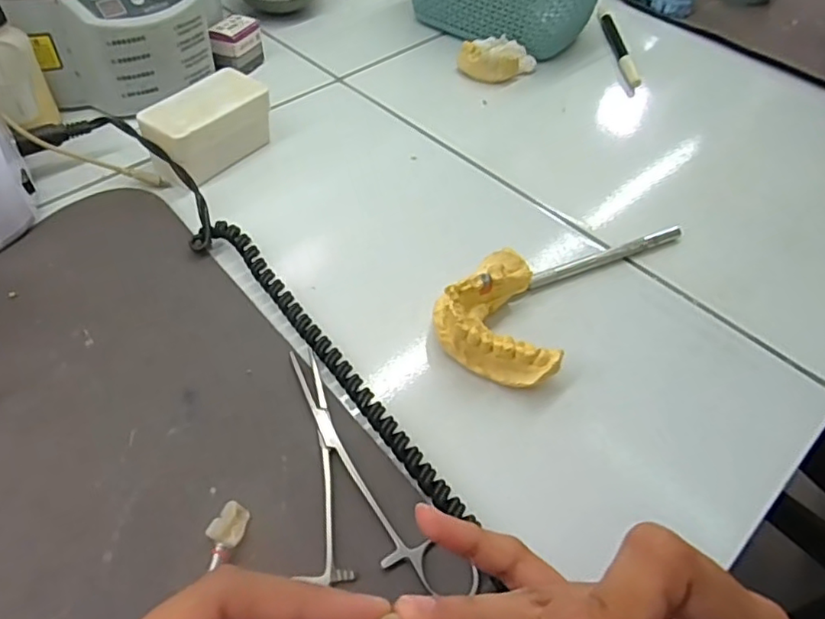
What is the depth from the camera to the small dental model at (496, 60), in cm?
49.4
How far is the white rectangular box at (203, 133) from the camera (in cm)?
39.7
